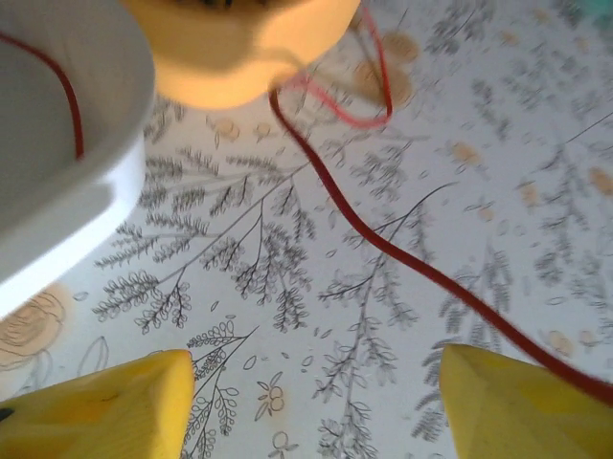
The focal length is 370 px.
Is 10 cm of forward travel enough to carry the fingertips beyond the point where they line up with the floral-printed table covering at 313,337? Answer yes or no. Yes
In the wrist camera image, does the floral-printed table covering at 313,337 need to be moved right or left to be at the shallow white plastic bin at 62,205? Left
Which way, closer to the camera or farther from it, must the floral-printed table covering at 313,337 be carried to arrive at the shallow white plastic bin at 62,205? Closer
Is the shallow white plastic bin at 62,205 down or up from the floral-printed table covering at 313,337, going by the image? Up
